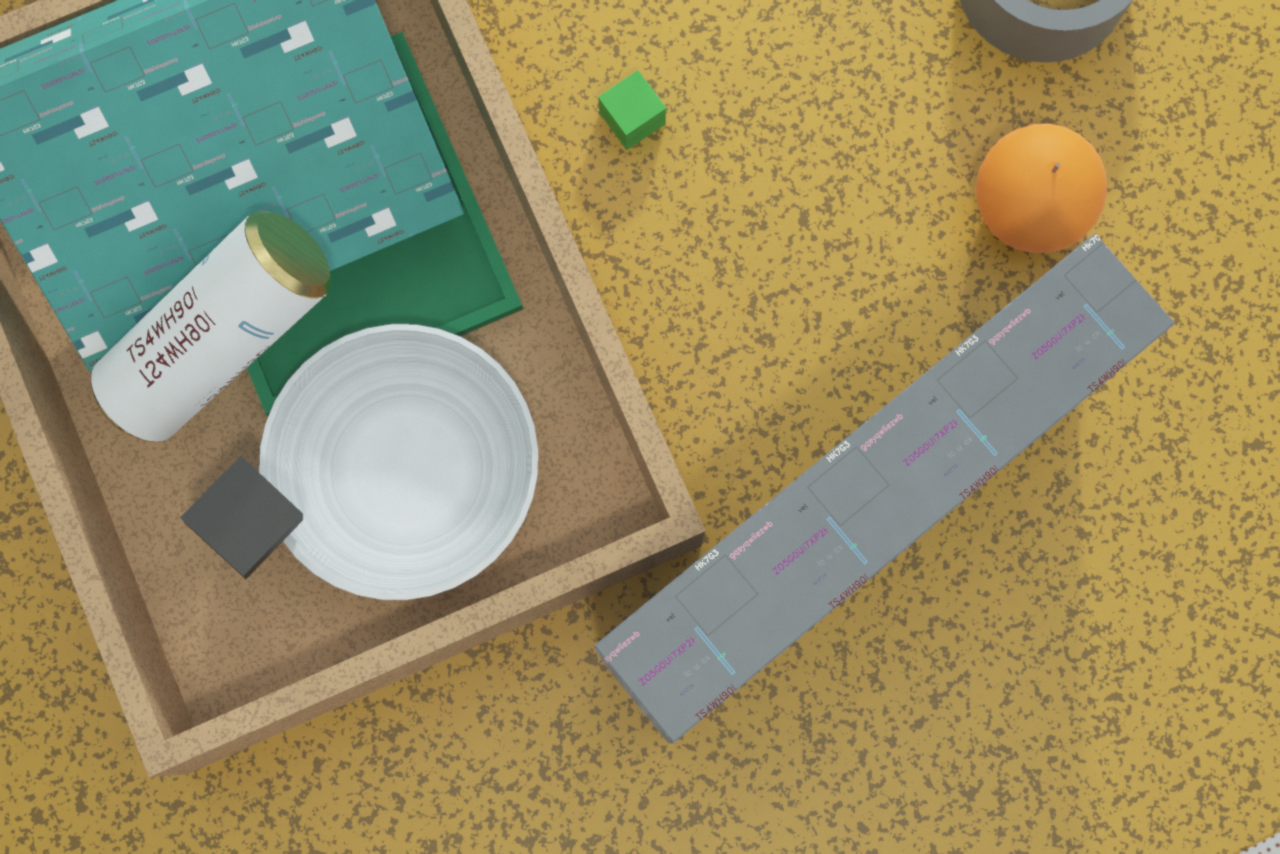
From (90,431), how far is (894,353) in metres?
0.444

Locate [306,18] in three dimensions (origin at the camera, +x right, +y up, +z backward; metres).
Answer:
(-0.164, 0.201, -0.901)

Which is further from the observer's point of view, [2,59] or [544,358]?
[544,358]

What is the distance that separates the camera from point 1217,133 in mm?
1032

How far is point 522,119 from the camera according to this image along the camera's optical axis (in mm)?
1035

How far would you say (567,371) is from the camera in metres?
1.008

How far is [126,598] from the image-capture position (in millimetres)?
951

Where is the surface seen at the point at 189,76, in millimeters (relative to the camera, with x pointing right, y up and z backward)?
(-221, 172, -900)

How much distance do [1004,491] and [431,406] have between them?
31.6 centimetres

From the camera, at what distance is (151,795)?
0.972 metres

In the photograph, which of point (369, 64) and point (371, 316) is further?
point (371, 316)

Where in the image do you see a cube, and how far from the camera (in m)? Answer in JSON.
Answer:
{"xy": [243, 517], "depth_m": 0.910}

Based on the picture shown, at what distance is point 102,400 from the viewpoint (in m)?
0.926

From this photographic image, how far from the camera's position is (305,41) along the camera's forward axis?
907 mm

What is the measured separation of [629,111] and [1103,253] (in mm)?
296

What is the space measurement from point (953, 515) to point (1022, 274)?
14.1 cm

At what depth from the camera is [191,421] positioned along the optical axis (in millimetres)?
1004

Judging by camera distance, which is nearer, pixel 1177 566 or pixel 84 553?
pixel 84 553
